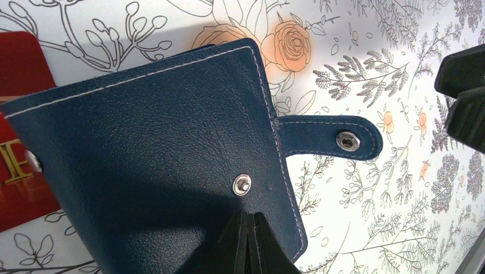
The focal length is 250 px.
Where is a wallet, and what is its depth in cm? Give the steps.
Position in the image: (145, 136)
Endpoints: (61, 205), (369, 121)
Apparent span = √((369 − 61)² + (205 − 121)²) = 319 px
Real span ≈ 10.0 cm
Depth = focal length × real span / apparent span = 250 × 10.0 / 319 = 7.8 cm
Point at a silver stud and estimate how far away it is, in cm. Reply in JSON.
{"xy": [32, 161], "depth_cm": 6.2}
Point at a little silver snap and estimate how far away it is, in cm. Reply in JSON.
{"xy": [348, 139], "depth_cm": 9.4}
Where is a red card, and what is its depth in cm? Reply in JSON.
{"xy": [27, 200], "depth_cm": 7.3}
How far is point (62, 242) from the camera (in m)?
0.079
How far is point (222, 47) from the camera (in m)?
0.085
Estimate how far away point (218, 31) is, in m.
0.105
